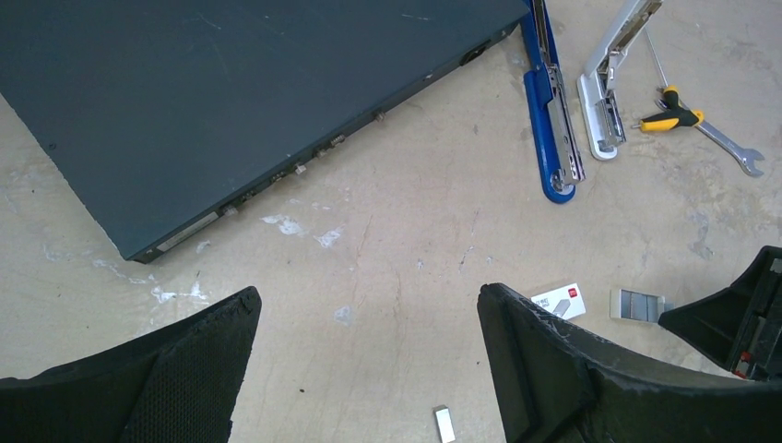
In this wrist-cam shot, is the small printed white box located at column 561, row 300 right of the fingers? yes
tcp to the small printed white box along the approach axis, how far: around 12.2 centimeters
